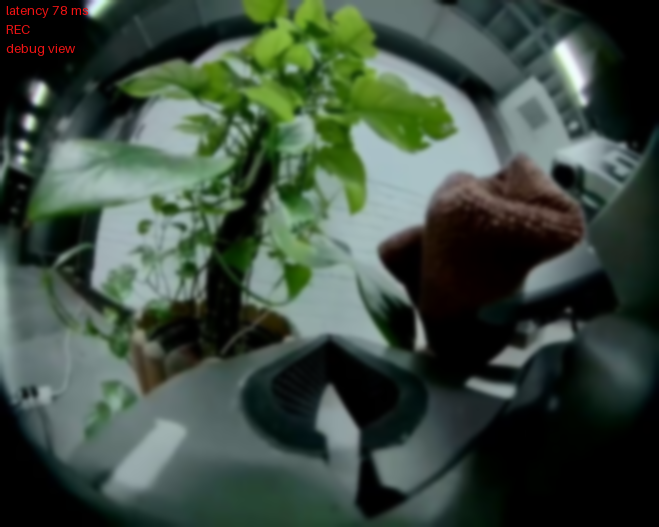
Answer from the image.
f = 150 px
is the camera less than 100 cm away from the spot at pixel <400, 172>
Yes.

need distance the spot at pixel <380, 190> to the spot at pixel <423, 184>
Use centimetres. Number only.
31.6

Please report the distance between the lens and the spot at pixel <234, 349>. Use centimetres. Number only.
30.2

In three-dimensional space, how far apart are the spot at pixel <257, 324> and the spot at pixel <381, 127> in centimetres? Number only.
63.9

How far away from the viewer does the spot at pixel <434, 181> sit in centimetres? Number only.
80.8

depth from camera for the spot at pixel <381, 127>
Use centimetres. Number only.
28.3

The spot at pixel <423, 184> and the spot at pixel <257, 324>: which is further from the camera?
spot at pixel <423, 184>

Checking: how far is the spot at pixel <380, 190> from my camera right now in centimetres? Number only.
74.6

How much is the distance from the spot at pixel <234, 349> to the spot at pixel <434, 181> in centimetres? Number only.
123.5

